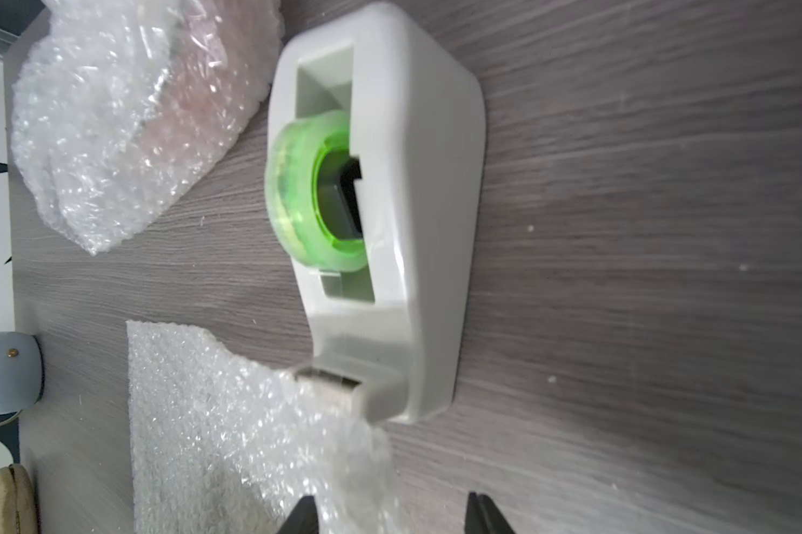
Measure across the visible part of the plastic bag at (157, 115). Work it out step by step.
Physical size ≈ 10.0 cm
Endpoints: (13, 115), (251, 115)
Apparent size = 251 - 13 = 238 px
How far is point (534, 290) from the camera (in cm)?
12.0
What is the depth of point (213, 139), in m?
0.162
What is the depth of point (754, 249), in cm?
9.0
